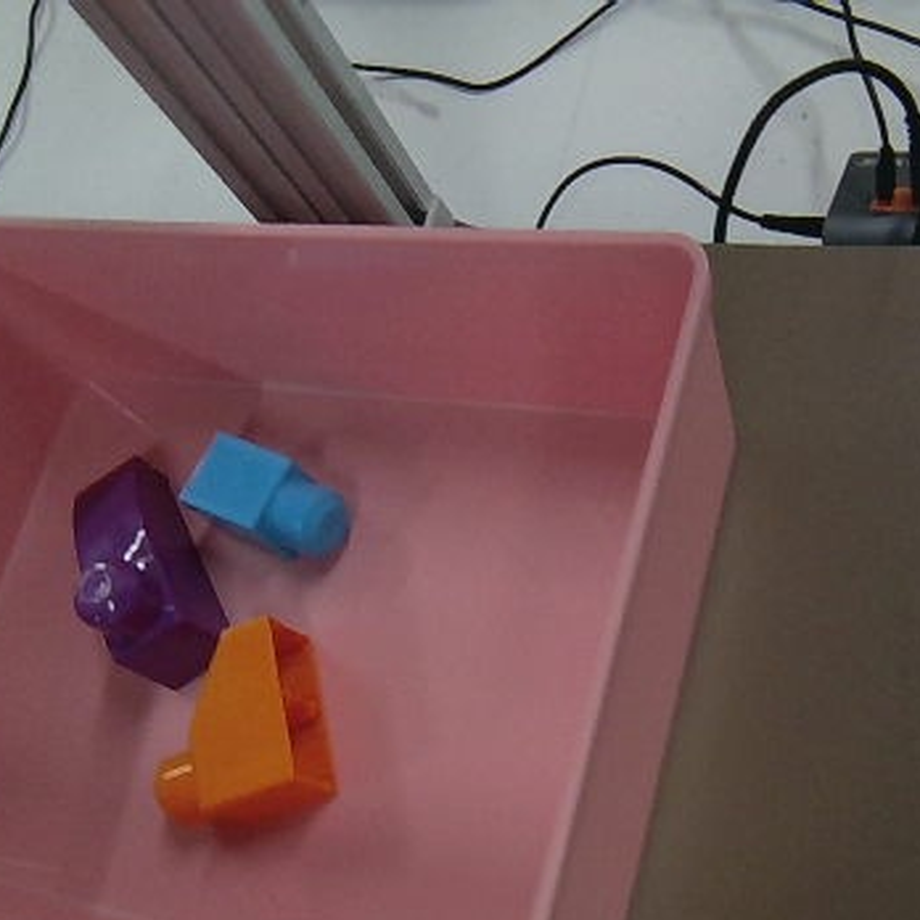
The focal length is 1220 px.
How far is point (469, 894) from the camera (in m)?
0.415
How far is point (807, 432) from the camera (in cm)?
43.6
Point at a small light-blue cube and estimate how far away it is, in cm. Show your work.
Location: (247, 487)
Opposite edges: (201, 461), (345, 540)
Size in the image = √((345 - 201)² + (540 - 461)²) = 164 px
Physical size ≈ 6.2 cm
Depth = focal length · physical size / size in the image = 1220 · 6.2 / 164 = 46.1 cm
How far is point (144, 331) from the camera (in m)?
0.495
